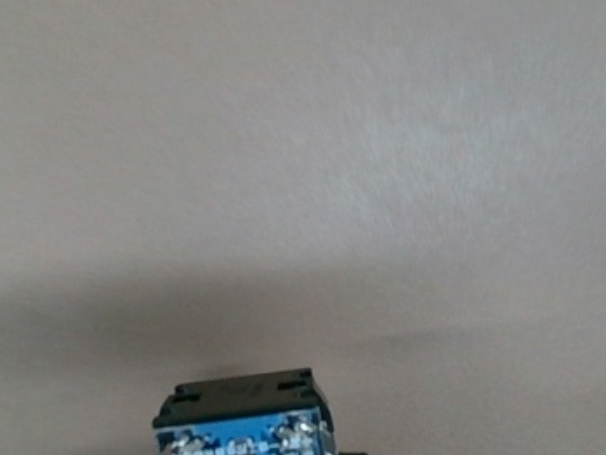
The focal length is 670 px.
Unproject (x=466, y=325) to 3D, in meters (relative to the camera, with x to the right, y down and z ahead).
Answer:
(0.050, 0.030, 0.207)

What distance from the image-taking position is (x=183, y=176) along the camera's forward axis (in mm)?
206

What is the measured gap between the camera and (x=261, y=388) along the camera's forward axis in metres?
0.153

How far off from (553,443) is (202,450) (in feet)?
0.409

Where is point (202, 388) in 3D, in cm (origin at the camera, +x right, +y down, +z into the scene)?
(-2.4, 3.9, 16.0)

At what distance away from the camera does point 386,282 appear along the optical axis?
20.7 cm

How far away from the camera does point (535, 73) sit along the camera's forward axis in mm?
208

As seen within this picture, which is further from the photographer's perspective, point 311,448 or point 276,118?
point 276,118

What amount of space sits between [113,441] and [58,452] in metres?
0.018

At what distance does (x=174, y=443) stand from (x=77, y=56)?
0.127 meters

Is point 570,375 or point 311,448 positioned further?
point 570,375

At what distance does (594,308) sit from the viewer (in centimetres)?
20.8

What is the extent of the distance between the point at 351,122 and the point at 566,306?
88 millimetres

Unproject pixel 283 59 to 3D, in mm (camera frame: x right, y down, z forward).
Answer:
(-6, -51, 207)

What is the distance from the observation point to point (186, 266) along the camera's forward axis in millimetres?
206

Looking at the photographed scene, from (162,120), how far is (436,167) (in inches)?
3.36

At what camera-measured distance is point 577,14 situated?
8.19 inches

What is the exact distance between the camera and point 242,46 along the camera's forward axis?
0.207 metres

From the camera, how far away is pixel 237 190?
8.14 inches

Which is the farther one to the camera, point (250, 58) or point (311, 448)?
point (250, 58)

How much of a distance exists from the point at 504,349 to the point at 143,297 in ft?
0.370
